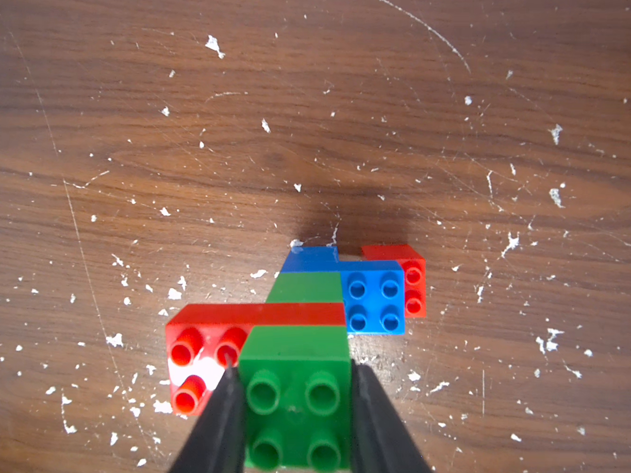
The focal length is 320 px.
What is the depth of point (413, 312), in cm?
17.0
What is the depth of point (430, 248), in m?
0.208
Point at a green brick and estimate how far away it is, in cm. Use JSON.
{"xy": [306, 286], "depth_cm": 13.5}
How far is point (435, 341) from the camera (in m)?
0.213
